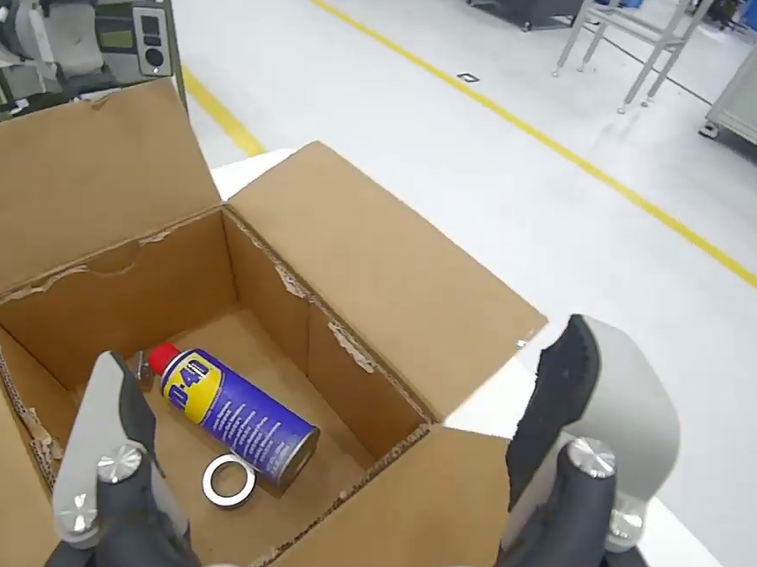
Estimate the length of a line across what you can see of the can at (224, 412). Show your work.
Physical size ≈ 6.3 cm
Opposite edges: (210, 434), (247, 379)
Size in the image = √((247 - 210)² + (434 - 379)²) = 66 px
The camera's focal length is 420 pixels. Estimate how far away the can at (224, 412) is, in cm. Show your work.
Distance = focal length × physical size / size in the image = 420 × 6.3 / 66 = 40.1 cm
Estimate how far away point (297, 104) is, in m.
2.058
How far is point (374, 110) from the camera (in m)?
2.122
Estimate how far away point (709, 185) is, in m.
2.071
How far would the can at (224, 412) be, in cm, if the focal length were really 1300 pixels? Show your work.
Distance = focal length × physical size / size in the image = 1300 × 6.3 / 66 = 124.1 cm
